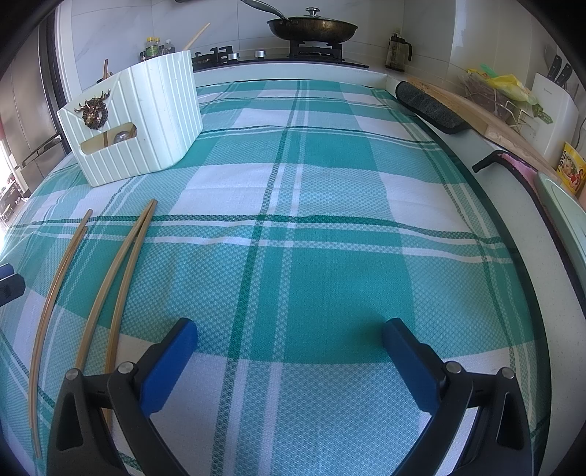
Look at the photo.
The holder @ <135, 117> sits 149 mm from the camera.
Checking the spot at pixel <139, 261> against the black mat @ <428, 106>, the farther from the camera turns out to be the black mat @ <428, 106>.
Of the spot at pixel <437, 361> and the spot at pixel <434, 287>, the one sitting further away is the spot at pixel <434, 287>.
